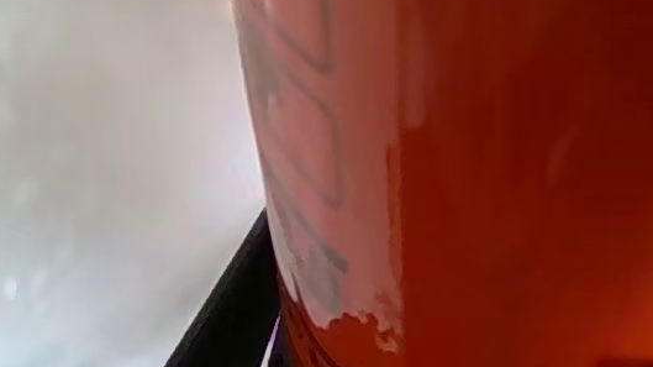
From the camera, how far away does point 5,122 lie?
0.343 meters

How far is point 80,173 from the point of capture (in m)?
0.364

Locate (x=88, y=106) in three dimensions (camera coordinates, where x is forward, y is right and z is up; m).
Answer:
(0.355, -0.098, 0.032)

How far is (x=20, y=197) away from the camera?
35.5 centimetres

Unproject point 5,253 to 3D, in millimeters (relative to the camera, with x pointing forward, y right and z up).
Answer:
(361, -135, -31)

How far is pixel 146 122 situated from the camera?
37.0 cm

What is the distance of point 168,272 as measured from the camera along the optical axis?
1.319 feet

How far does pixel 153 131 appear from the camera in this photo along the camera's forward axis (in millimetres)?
374

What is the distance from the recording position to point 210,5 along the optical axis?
0.365 metres

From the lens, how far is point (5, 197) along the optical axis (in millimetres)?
353

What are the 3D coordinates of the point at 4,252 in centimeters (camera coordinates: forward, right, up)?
(36.1, -13.5, -3.0)

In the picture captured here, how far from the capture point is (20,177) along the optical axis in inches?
13.87
